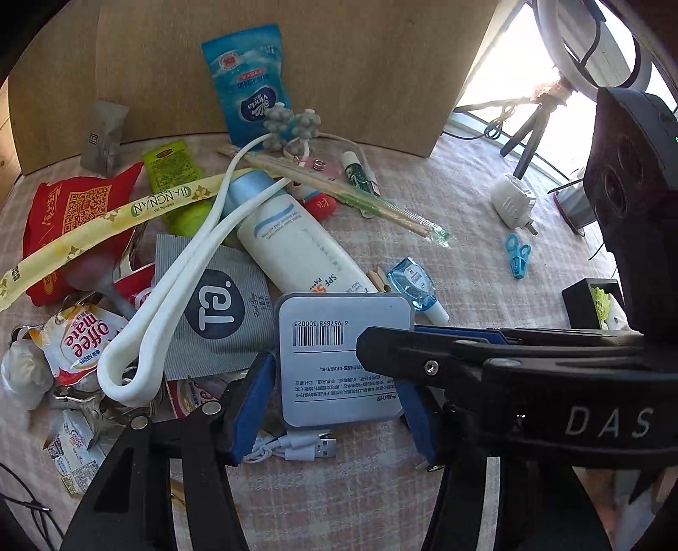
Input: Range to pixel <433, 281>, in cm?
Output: Around 19.2 cm.
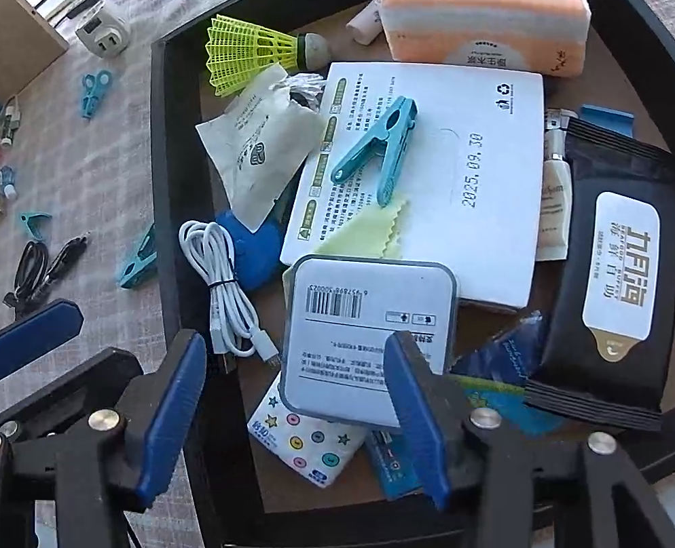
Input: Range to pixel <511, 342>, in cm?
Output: Around 17.8 cm.
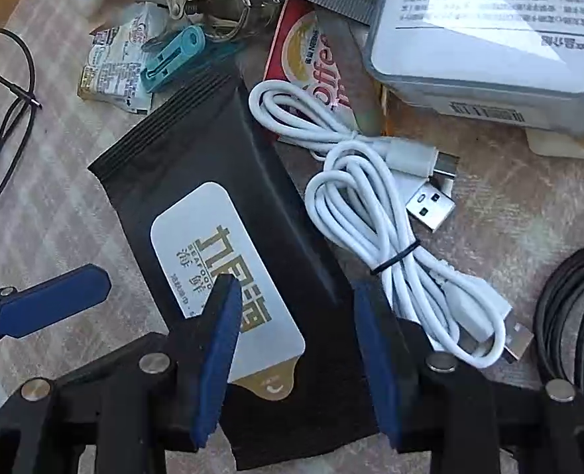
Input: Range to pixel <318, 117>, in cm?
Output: Around 13.0 cm.
